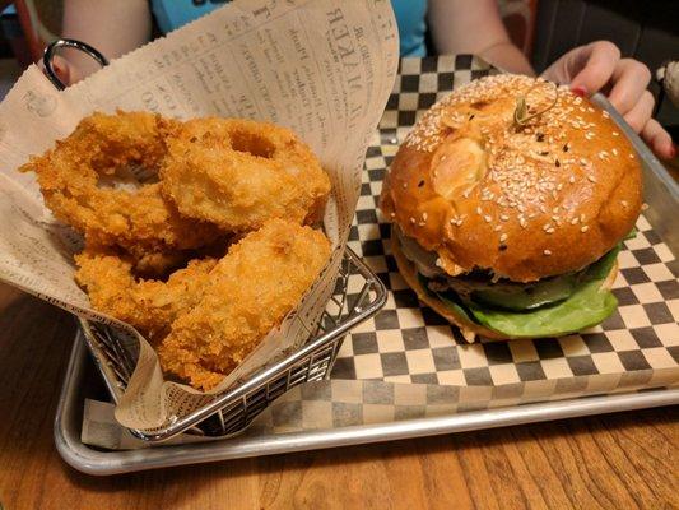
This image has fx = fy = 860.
the veggie burger z distance from camera:
39 centimetres.
the burger patty depth value:
40 centimetres.
object width the veggie burger:
12 centimetres.
the fried onion ring at (115, 204) grip opening:
7 centimetres.
